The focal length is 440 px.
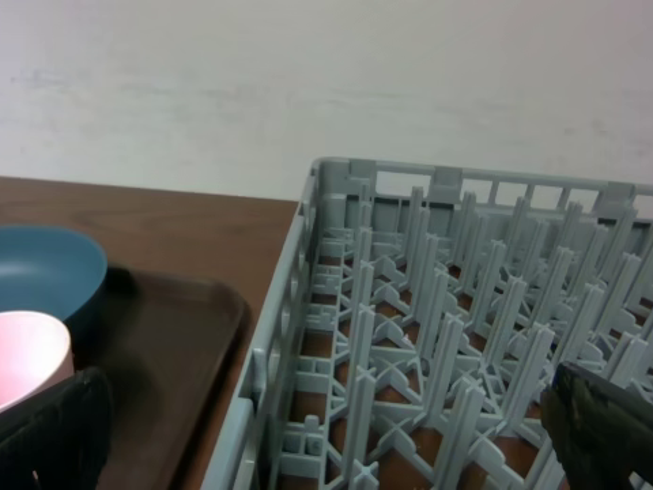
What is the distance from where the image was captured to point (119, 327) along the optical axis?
36.9 cm

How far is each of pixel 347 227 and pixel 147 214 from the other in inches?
10.15

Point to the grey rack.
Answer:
(489, 313)

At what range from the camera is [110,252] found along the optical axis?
47.3 centimetres

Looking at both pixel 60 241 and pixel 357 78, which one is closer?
pixel 60 241

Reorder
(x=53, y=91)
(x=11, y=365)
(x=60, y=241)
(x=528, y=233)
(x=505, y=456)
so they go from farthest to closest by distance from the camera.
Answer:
(x=53, y=91), (x=528, y=233), (x=60, y=241), (x=505, y=456), (x=11, y=365)

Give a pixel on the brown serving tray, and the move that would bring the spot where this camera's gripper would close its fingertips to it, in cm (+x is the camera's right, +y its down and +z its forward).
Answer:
(182, 346), offset (-11.5, 4.7, 26.0)

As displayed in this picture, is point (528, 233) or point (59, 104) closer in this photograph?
point (528, 233)

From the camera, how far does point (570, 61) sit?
20.29 inches

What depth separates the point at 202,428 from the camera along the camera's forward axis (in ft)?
0.958

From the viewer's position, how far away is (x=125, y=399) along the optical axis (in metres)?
0.305

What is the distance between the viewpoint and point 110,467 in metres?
0.261

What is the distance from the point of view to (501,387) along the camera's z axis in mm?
319

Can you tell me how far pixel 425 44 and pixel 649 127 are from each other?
0.298 m

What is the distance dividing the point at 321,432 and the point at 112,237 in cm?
35.6

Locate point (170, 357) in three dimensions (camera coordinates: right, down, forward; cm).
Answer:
(-12.2, 8.8, 34.3)

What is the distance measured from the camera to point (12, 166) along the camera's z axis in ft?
2.066

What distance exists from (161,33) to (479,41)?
381mm

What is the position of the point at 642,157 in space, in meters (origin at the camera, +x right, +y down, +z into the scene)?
(0.402, -0.112, 0.560)
